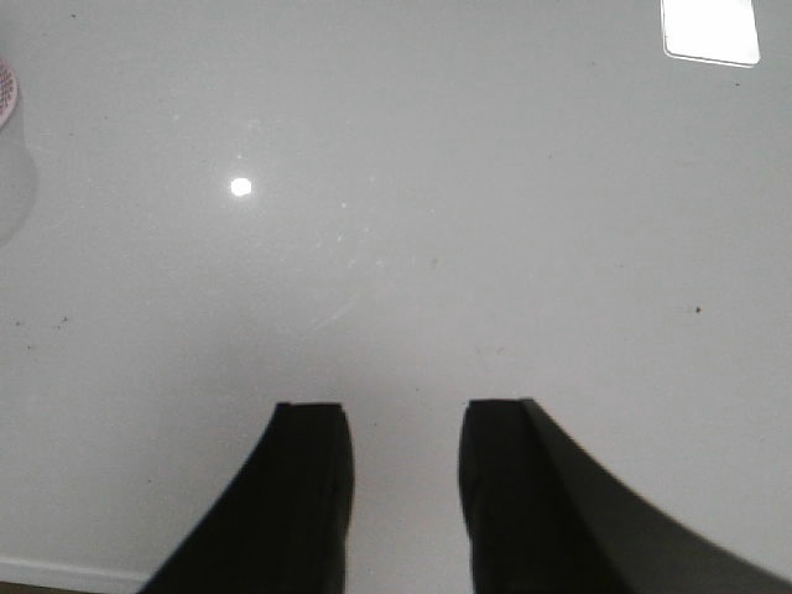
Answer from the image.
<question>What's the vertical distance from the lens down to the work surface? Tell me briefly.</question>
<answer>The camera is 316 mm above the work surface.</answer>
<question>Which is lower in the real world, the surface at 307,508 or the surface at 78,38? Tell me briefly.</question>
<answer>Of the surface at 307,508 and the surface at 78,38, the surface at 78,38 is lower.</answer>
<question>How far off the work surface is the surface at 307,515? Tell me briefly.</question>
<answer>The surface at 307,515 is 234 mm above the work surface.</answer>
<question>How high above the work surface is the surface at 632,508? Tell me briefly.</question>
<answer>Measured up from the work surface, the surface at 632,508 is at 239 mm.</answer>
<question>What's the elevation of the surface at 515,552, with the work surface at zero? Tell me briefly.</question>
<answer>Measured up from the work surface, the surface at 515,552 is at 236 mm.</answer>
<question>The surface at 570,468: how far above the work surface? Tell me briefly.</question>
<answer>The surface at 570,468 is 232 mm above the work surface.</answer>
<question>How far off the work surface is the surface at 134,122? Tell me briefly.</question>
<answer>The surface at 134,122 is 0 mm above the work surface.</answer>
